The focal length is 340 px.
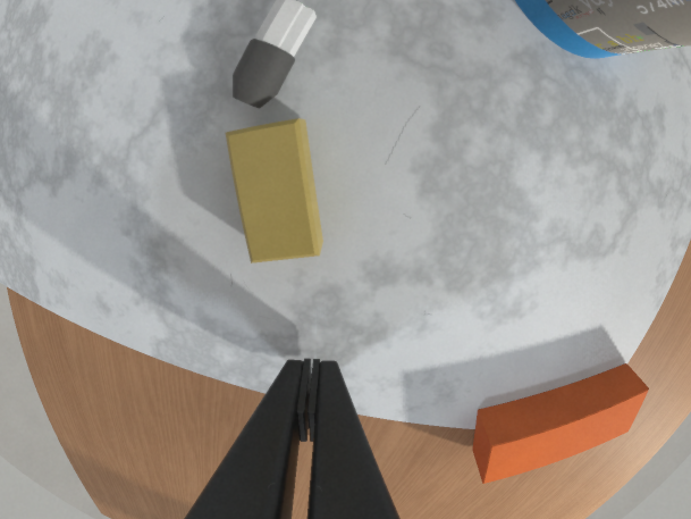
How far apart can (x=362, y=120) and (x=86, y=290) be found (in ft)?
0.452

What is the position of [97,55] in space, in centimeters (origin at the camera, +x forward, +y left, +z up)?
(8.5, 9.3, 7.6)

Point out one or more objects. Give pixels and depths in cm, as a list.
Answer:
- plug [271, 52]: 7.7 cm
- block [276, 190]: 9.0 cm

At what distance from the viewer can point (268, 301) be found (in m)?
0.120

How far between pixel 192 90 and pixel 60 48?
73mm

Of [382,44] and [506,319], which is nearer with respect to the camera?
[382,44]

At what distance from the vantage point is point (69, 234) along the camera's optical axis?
0.112 meters

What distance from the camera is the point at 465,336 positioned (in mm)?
125

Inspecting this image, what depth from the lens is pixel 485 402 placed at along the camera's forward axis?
139 millimetres

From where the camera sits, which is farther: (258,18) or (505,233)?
(505,233)

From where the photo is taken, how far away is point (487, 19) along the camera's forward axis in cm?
8.2

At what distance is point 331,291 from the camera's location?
4.65 inches

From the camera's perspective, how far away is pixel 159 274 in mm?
117

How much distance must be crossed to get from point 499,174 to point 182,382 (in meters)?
0.159

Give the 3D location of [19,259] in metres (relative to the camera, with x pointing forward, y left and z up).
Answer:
(0.117, 0.170, -0.001)

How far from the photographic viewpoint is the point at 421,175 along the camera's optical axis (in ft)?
0.336

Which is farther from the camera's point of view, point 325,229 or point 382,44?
point 325,229

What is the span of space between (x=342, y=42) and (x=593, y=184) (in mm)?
102
